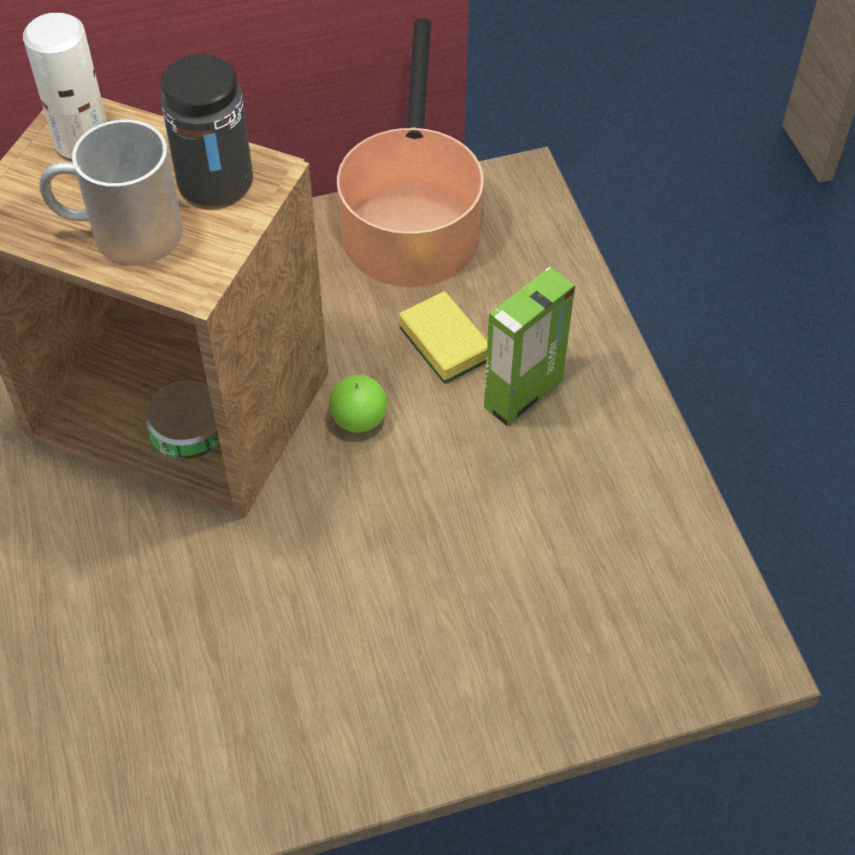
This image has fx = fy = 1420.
Operator: Give the 3D distance separating the can at (182, 421) and the pot at (411, 194). Tell me briefly.
Robot: About 0.45m apart.
Operator: How far is the can at (182, 421) from me, looking through this camera? Tell me briefly.
Robot: Maybe 1.50m.
Operator: which one is more distant point (225, 253) or the pot at (411, 194)
Tell me briefly.
Robot: The pot at (411, 194) is the farther one.
Operator: Say the depth of the jar at (206, 129). Tell me briefly.
Robot: Close to 1.21m.
Operator: Could you figure out which of point (185, 330) and point (223, 138) is farther away? Tell me briefly.
Robot: The more distant is point (185, 330).
Operator: How far is point (534, 376) from where the picture was taken? Tell me briefly.
Robot: Depth: 1.52m.
